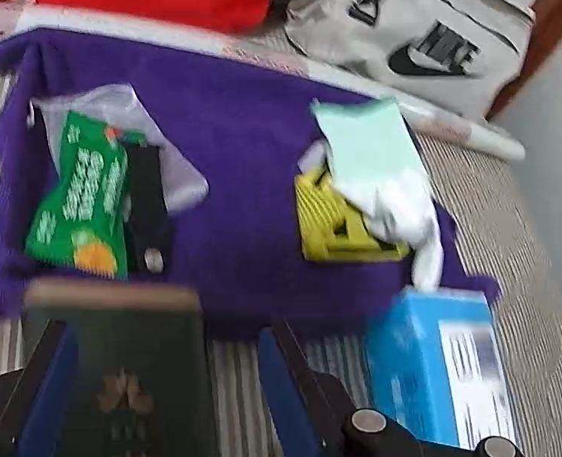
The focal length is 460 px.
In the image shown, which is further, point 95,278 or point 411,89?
point 411,89

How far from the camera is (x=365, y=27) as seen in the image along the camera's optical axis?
43.1 cm

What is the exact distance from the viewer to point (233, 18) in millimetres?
414

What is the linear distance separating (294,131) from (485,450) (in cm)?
34.0

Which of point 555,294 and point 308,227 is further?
point 555,294

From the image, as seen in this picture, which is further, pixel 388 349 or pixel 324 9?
pixel 324 9

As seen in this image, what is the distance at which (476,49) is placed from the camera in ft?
1.583

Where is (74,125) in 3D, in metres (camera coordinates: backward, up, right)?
(-0.280, 0.070, -0.135)

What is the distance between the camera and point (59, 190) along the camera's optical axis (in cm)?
24.3

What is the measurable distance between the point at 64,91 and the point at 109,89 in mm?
33

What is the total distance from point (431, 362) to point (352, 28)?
12.76 inches

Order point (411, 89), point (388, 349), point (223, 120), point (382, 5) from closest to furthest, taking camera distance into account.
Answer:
1. point (388, 349)
2. point (223, 120)
3. point (382, 5)
4. point (411, 89)

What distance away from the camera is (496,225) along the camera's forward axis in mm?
508

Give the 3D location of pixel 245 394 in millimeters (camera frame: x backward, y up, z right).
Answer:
(-256, -96, -18)

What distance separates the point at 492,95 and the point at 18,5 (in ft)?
1.770

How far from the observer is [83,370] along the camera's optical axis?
16.0 centimetres

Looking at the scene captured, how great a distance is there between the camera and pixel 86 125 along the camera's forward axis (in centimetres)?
28.4

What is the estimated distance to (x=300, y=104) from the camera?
0.394 m

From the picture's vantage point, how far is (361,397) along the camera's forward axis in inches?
11.57

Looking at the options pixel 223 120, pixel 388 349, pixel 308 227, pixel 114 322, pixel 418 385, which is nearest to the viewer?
pixel 114 322

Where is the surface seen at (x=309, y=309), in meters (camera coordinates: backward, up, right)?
(-0.264, -0.046, 0.017)

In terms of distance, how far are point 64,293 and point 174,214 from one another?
0.397 feet

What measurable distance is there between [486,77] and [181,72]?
0.382m
